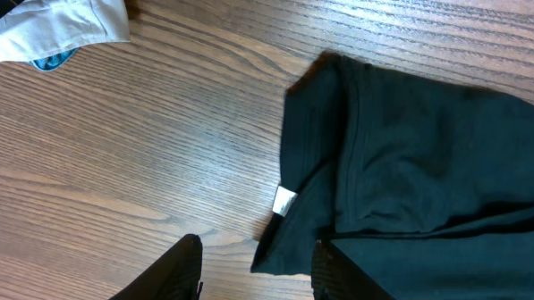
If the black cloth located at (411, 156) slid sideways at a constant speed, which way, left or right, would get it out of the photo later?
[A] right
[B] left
B
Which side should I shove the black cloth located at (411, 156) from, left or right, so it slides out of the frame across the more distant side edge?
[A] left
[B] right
B
